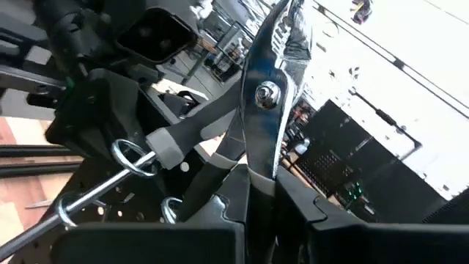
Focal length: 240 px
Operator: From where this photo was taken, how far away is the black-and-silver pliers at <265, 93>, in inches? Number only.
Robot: 3.5
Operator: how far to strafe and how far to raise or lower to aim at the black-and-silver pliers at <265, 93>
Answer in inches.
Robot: right 0.0 / up 1.5
